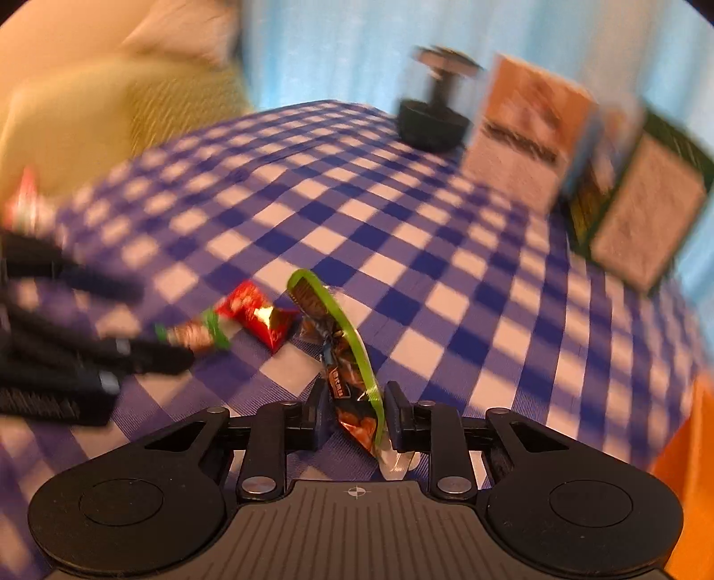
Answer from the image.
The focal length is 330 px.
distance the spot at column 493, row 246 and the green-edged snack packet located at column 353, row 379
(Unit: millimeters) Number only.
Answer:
224
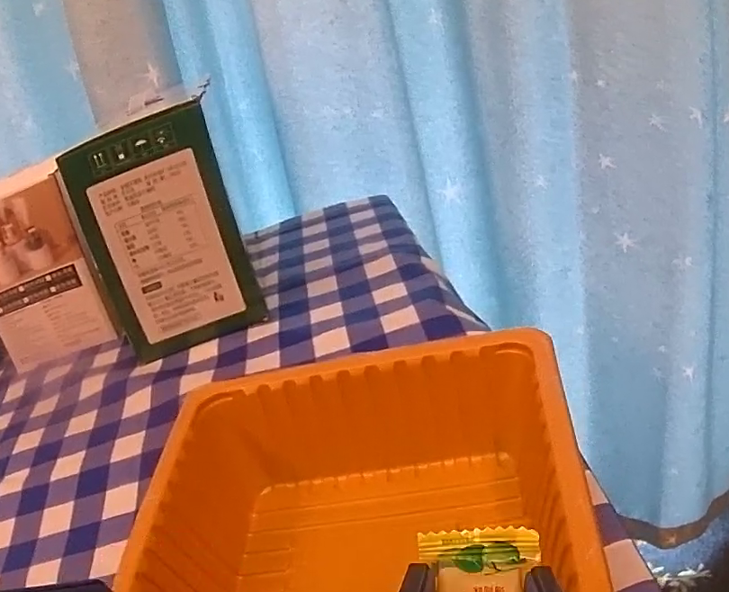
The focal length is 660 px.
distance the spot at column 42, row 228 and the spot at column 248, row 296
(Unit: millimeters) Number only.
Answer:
225
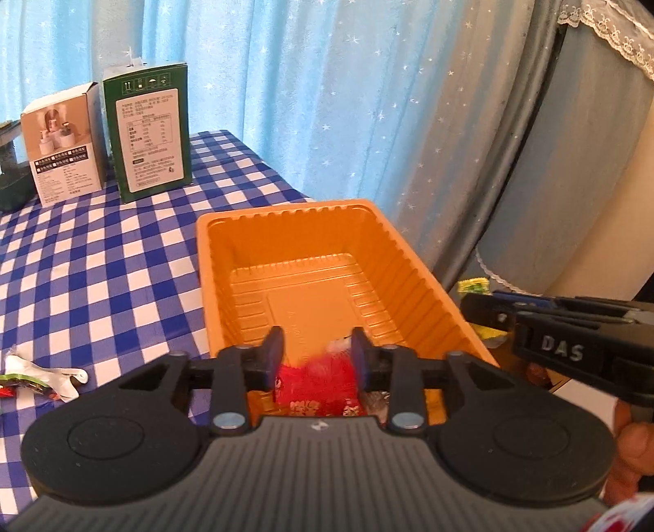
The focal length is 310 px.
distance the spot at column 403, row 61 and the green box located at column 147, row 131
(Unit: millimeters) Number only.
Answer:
703
